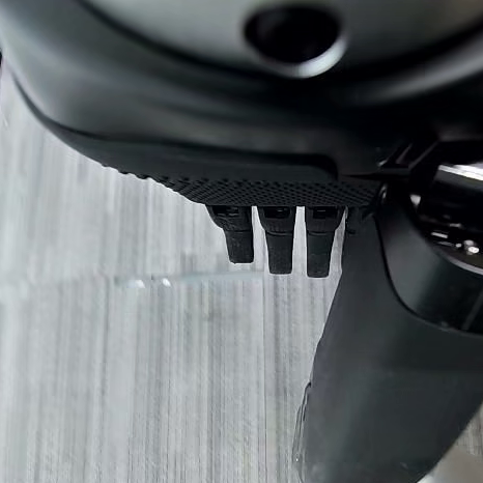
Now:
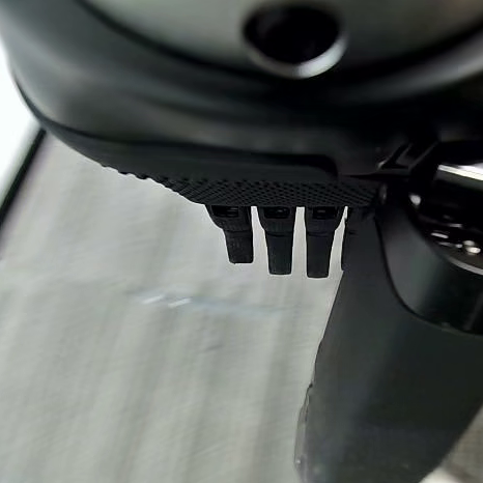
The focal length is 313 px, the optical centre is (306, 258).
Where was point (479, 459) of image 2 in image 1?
hidden
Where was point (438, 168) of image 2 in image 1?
on the gripper
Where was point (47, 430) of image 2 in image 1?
[59, 439]
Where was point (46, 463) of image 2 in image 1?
[67, 468]
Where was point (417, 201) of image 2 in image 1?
on the gripper
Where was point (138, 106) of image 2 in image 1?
on the gripper
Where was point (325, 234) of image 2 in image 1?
on the gripper
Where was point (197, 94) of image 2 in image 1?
on the gripper
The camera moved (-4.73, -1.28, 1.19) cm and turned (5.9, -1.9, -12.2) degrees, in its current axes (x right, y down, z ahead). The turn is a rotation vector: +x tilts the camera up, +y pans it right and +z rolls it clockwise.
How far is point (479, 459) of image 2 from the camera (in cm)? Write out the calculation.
Same point in image 1: hidden, so can't triangulate
Depth ~ 48.2 cm
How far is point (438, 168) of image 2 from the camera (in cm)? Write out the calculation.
Same point in image 1: it moves with the camera, so can't triangulate
Depth ~ 5.7 cm
